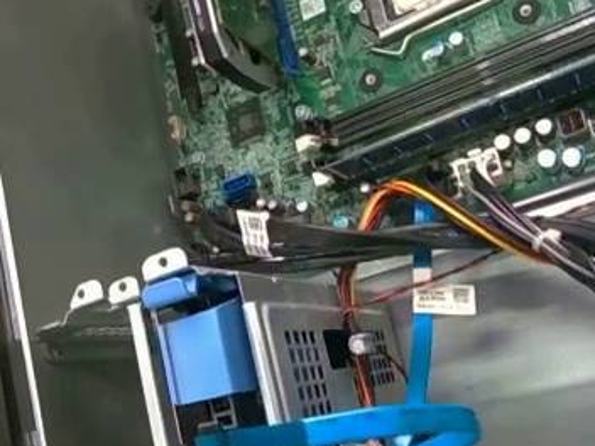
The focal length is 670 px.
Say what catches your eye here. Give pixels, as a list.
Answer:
- blue data cable (354, 435)

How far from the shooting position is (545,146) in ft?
0.99

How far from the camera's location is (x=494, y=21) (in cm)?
32.1

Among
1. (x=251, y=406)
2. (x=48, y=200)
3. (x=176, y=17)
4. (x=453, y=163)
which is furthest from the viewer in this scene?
(x=176, y=17)

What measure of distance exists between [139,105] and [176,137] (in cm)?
2.8

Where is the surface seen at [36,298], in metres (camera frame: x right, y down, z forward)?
(-0.095, 0.027, 0.237)

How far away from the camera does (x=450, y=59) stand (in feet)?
1.08

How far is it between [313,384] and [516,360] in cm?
12.5

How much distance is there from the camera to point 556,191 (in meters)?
0.30

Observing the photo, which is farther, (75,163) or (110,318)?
(75,163)

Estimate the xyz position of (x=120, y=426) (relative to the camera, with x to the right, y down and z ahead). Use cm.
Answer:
(-7.6, 8.7, 27.7)

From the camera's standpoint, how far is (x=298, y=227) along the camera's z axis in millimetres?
273

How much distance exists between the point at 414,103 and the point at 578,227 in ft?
0.36

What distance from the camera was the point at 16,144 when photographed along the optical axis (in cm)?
25.7

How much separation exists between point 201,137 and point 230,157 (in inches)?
0.95

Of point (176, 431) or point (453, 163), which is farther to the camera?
point (453, 163)

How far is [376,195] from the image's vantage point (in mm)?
301

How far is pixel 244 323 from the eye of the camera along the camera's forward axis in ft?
0.69
